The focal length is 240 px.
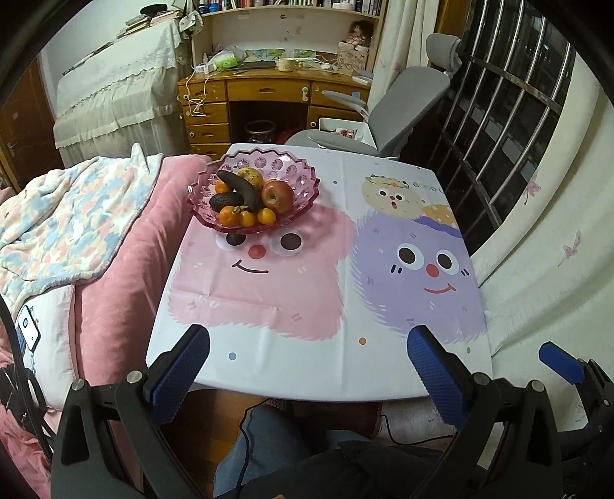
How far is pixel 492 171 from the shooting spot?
0.51m

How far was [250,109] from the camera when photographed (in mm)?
1495

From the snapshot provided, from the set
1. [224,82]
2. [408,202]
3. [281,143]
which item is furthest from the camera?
[281,143]

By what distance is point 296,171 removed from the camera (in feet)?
1.70

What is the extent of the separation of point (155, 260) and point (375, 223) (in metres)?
0.63

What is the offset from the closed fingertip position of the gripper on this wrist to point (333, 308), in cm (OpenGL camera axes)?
(4.8, -4.8, -27.0)

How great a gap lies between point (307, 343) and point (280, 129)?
1712mm

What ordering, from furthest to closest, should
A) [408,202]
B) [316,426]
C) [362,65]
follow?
[362,65]
[316,426]
[408,202]

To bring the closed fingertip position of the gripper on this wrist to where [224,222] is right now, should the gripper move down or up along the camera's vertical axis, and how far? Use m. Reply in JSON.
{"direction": "up", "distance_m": 0.106}

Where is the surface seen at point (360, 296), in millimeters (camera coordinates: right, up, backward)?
(98, -64, -416)

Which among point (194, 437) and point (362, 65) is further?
point (362, 65)

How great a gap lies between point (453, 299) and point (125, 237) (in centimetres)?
91.8

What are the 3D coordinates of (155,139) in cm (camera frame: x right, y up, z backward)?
(-102.2, 82.3, -121.4)

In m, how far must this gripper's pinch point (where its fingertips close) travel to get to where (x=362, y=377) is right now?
0.27

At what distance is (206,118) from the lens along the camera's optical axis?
1.22 meters

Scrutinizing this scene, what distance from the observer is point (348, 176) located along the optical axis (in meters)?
0.60

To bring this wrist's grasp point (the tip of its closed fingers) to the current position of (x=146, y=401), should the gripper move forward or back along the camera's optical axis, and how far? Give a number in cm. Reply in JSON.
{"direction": "back", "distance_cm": 7.2}

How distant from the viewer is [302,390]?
1.063 ft

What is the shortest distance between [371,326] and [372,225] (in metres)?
0.23

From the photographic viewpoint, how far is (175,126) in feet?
4.13

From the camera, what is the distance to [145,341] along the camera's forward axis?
55.5 centimetres

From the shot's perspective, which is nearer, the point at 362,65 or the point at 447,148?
the point at 447,148

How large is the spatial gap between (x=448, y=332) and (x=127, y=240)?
2.900 ft

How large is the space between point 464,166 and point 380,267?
57.3 cm

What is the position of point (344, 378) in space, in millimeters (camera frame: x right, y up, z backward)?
(60, -185, -338)

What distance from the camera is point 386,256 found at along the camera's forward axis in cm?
46.8

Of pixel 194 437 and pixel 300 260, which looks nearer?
pixel 300 260
